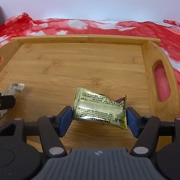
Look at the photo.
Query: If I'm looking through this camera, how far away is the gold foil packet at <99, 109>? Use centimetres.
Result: 14.7 centimetres
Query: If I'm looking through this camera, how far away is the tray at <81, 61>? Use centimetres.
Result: 27.0 centimetres
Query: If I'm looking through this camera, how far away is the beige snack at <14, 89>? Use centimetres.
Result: 20.9 centimetres
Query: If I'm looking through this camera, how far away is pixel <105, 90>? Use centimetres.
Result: 21.9 centimetres
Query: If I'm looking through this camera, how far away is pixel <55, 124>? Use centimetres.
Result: 9.9 centimetres
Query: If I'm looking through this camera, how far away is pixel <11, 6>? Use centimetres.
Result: 52.2 centimetres
